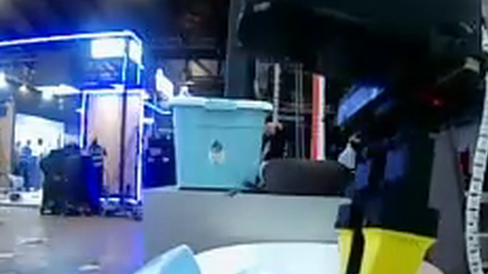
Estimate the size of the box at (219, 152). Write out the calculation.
True span: about 29.9 cm
Edge pixels: (217, 189), (222, 101)
Apparent span = sqrt((222 - 217)^2 + (189 - 101)^2) = 88 px
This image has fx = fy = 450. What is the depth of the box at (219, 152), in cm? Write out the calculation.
Distance from the camera = focal length * true span / apparent span = 450 * 29.9 / 88 = 152.9 cm
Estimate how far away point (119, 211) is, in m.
6.047
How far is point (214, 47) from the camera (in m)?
6.445
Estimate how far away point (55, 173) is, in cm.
585.7
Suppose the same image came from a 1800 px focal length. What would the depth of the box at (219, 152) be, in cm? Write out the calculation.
Distance from the camera = focal length * true span / apparent span = 1800 * 29.9 / 88 = 611.6 cm
